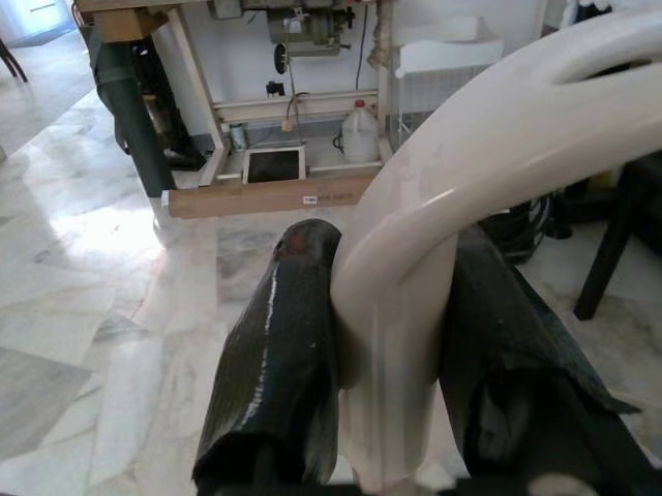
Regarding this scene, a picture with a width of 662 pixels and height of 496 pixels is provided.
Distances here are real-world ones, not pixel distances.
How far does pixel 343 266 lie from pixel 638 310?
1.224m

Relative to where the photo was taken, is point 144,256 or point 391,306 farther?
point 144,256

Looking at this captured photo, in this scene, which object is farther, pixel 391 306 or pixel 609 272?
pixel 609 272

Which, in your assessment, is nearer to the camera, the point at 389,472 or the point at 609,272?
the point at 389,472

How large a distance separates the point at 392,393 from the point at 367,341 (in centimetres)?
1.7

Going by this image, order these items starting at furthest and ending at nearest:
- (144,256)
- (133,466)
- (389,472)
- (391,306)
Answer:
(144,256) → (133,466) → (389,472) → (391,306)

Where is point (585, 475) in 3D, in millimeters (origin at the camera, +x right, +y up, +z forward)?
(42, -39, 70)

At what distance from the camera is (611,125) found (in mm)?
69

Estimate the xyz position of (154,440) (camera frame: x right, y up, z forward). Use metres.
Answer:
(-0.372, -0.416, 0.874)

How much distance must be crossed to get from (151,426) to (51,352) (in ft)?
1.309

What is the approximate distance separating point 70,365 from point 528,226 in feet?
4.006

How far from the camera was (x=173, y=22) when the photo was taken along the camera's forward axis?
139.7 centimetres

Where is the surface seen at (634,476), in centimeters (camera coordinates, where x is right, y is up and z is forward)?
(5.5, -4.3, 7.7)

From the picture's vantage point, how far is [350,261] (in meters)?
0.062

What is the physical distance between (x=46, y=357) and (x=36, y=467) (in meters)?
0.300

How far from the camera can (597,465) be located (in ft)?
0.222

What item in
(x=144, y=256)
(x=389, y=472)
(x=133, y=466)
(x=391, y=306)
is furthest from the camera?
(x=144, y=256)

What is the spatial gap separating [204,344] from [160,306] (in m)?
0.213

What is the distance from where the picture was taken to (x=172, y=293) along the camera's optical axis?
1.213m

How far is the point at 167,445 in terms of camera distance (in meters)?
0.864

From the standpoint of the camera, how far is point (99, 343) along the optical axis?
1.091 meters

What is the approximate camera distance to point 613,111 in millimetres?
68

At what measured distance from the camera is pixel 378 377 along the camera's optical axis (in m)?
0.074
